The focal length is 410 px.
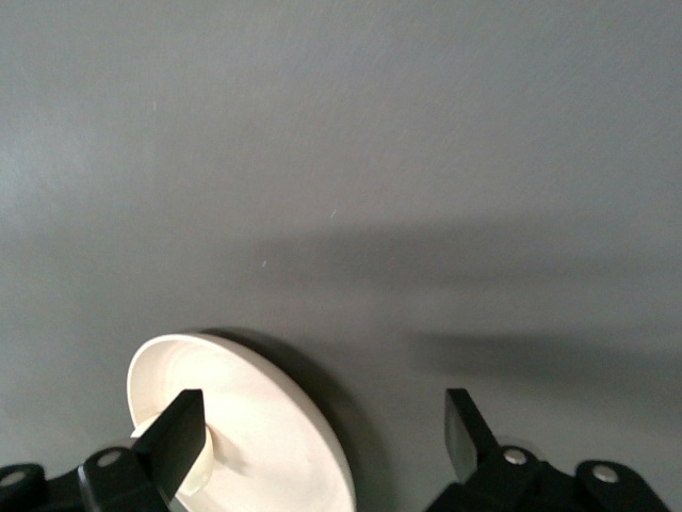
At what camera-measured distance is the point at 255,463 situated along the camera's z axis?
310 mm

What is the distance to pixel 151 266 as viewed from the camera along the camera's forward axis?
0.958ft

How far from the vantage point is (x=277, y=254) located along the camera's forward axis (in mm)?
236

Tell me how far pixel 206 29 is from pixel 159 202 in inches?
4.37

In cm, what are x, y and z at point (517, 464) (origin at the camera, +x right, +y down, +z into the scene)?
(4.3, 5.1, 10.1)

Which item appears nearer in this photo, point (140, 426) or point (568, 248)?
point (568, 248)

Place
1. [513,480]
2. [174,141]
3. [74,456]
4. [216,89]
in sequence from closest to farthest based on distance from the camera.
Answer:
[513,480], [216,89], [174,141], [74,456]

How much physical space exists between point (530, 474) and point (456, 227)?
0.108 metres

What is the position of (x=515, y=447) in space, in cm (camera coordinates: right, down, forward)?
(4.5, 5.0, 10.9)

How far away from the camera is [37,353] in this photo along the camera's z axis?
1.411 feet

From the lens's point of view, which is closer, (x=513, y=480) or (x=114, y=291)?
(x=513, y=480)

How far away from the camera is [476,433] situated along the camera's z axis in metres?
0.118

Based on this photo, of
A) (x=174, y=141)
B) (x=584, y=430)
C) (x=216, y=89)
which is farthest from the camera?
(x=174, y=141)

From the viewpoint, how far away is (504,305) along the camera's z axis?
186 millimetres

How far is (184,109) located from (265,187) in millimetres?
66

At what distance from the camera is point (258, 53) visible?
19.8 centimetres

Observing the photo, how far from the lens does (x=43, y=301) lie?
385 millimetres

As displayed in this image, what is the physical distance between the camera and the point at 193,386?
0.307 m

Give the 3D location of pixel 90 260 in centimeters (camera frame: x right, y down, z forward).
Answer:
(-20.2, 0.3, 32.6)

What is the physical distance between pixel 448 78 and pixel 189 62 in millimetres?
139

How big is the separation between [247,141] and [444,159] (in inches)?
4.13

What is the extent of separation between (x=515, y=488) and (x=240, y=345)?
0.704ft

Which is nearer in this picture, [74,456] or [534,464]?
[534,464]
